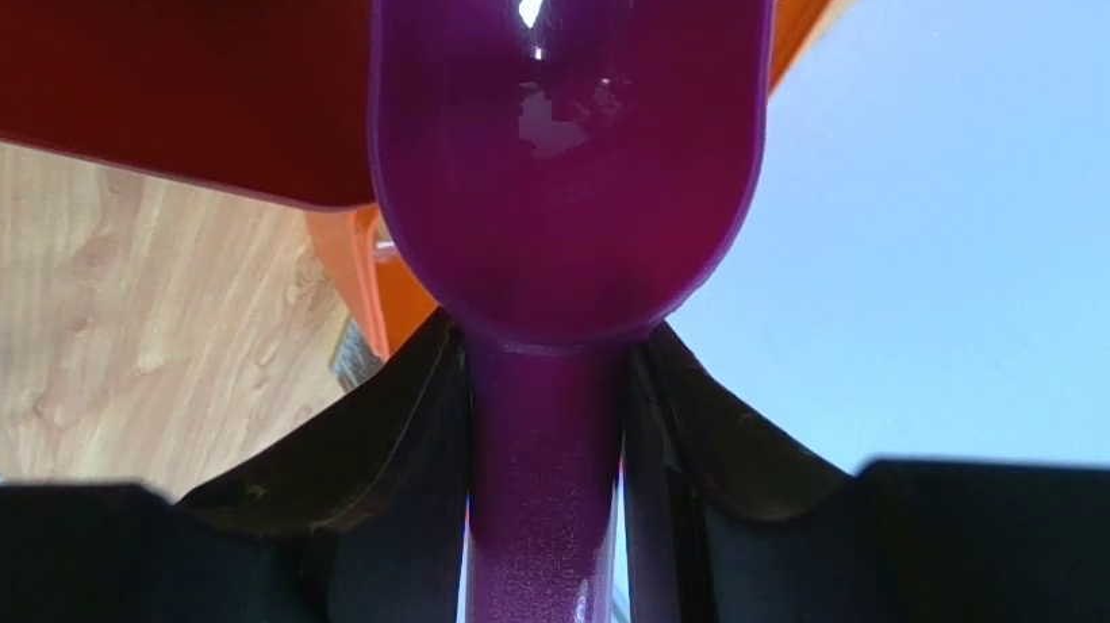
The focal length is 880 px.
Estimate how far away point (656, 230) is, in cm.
10.2
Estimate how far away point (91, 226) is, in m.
0.266
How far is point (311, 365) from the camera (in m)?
0.518
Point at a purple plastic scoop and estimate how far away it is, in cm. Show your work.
Location: (609, 65)
Endpoints: (378, 195), (746, 205)
Span in the image = sqrt((746 - 378)**2 + (205 - 195)**2) = 368 px
Real span ~ 4.3 cm
Distance from the camera = focal length * real span / span in the image = 880 * 4.3 / 368 = 10.3 cm
